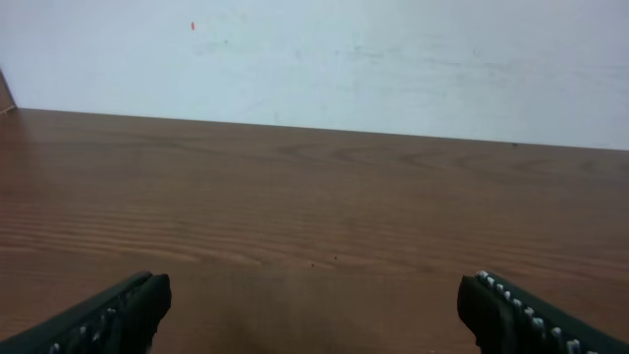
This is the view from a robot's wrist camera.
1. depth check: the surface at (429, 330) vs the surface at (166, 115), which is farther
The surface at (166, 115)
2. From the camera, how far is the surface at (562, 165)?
Roughly 22.0 inches
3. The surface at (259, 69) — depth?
Roughly 21.8 inches
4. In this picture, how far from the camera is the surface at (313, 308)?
Roughly 11.0 inches
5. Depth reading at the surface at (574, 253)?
Roughly 14.4 inches
